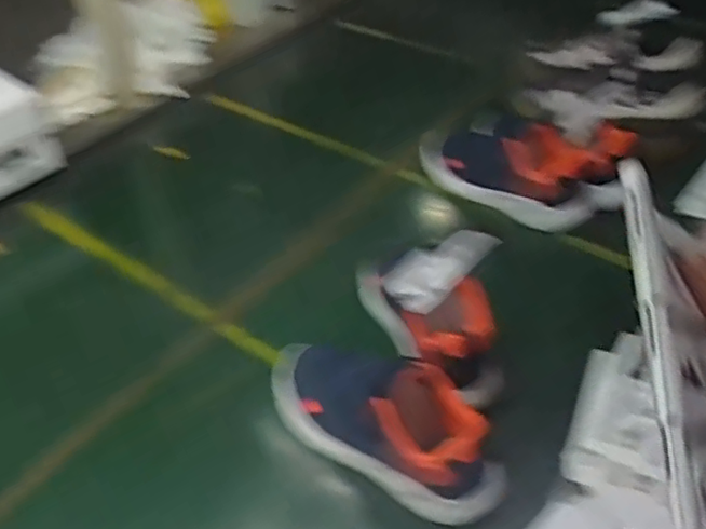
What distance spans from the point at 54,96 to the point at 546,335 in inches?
32.56

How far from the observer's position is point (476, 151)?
3.230 feet

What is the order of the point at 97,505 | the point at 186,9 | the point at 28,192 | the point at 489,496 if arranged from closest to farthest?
the point at 489,496 < the point at 97,505 < the point at 28,192 < the point at 186,9

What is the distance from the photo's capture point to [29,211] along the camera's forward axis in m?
0.873

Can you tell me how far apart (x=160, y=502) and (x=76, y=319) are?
0.244m

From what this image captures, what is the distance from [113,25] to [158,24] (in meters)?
0.195

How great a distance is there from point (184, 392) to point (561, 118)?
1.864 feet

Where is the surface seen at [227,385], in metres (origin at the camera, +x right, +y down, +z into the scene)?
(-0.150, 0.145, 0.812)

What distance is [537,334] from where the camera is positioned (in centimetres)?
89.1

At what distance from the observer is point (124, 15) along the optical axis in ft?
3.244

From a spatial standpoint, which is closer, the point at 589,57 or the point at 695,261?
the point at 695,261

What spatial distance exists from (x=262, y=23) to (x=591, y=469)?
39.29 inches

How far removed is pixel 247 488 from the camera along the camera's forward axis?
0.810 meters

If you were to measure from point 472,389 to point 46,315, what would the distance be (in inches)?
20.37

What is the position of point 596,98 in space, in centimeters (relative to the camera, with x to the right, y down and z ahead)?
(32.1, -21.9, 92.1)

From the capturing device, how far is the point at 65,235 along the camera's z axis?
846 millimetres

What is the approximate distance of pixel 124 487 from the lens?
813 mm

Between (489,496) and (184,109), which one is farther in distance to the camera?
(184,109)

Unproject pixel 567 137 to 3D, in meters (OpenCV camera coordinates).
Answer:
(0.259, -0.153, 0.842)

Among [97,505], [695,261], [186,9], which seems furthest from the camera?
[186,9]

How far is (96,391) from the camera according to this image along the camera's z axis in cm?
82.8

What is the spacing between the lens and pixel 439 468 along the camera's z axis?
529 mm

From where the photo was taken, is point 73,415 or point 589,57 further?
point 589,57
